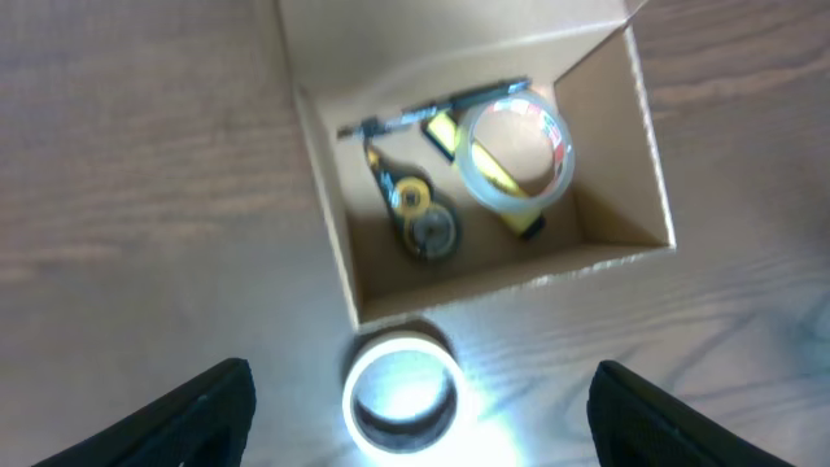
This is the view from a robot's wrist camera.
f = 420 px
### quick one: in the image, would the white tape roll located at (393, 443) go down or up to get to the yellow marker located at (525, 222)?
up

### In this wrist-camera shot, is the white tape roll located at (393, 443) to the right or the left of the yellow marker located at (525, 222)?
left

